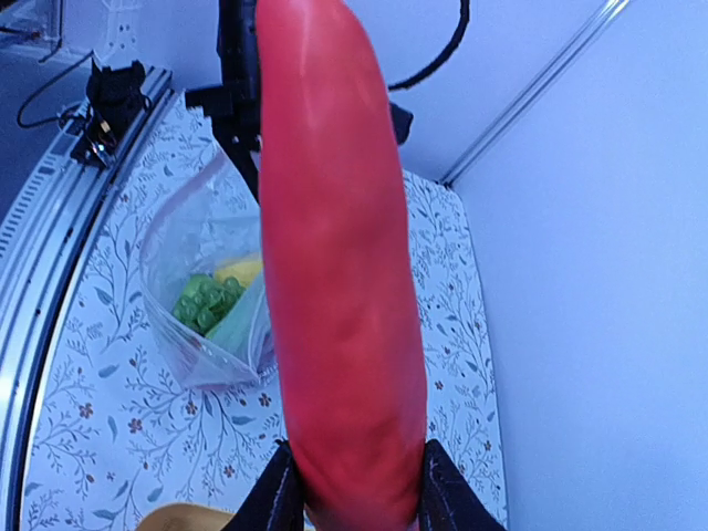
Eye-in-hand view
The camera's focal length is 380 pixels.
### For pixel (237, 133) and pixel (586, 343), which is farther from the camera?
pixel (586, 343)

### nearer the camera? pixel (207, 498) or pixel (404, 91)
pixel (207, 498)

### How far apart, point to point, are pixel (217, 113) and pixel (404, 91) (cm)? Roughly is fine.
approximately 63 cm

